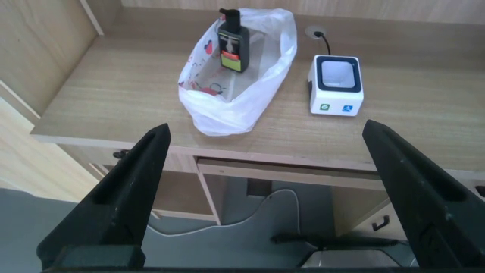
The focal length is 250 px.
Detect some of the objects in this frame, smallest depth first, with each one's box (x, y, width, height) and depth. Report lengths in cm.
white plastic bag: [178, 8, 119, 128], 43.0 cm
black pump bottle: [218, 8, 31, 65], 52.8 cm

